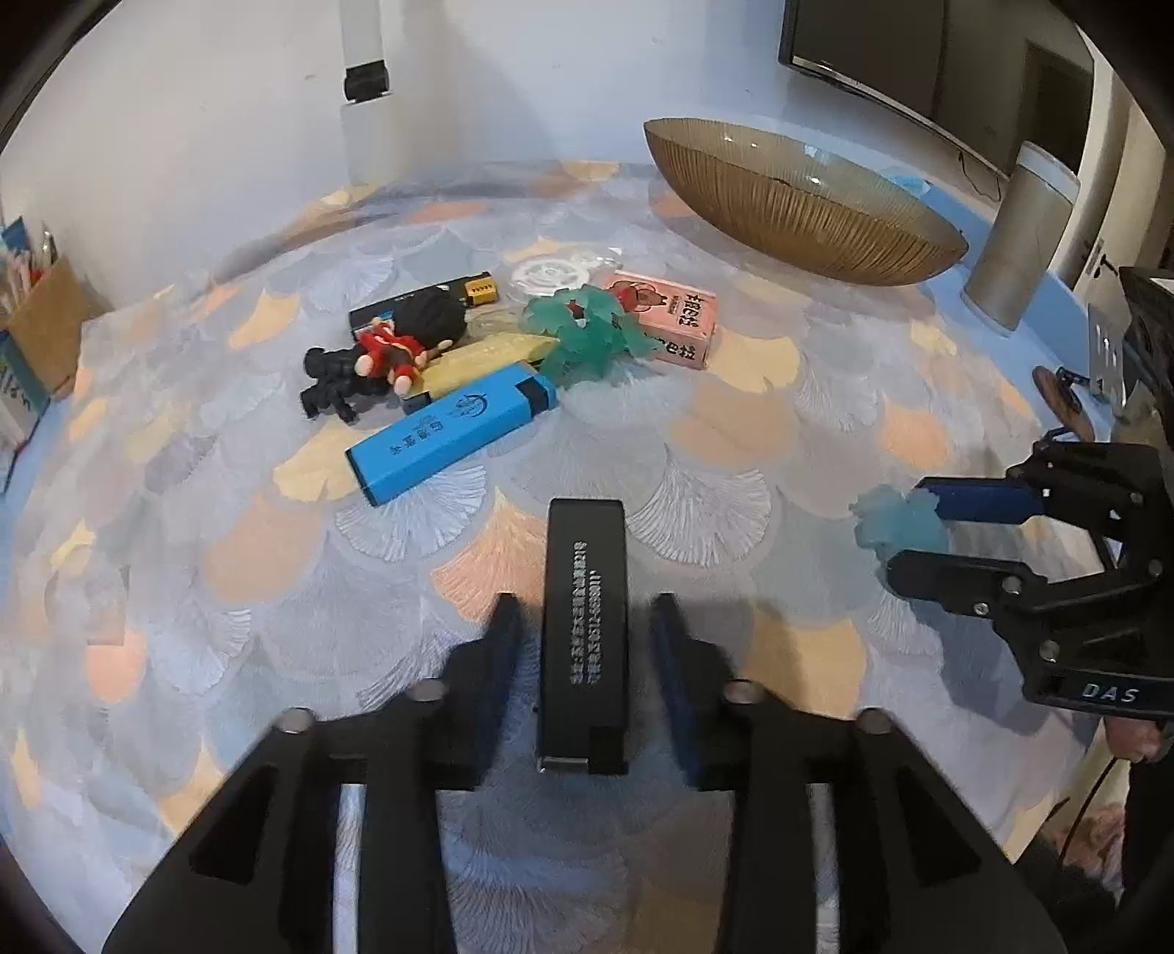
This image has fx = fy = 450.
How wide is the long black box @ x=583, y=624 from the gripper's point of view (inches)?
0.9 inches.
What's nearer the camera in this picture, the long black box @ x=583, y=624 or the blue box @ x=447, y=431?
The long black box.
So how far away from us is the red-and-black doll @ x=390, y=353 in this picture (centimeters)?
15.5 centimeters.
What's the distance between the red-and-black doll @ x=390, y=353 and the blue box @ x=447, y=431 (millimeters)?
41 millimeters.
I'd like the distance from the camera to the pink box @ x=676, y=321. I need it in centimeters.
18.4 centimeters.
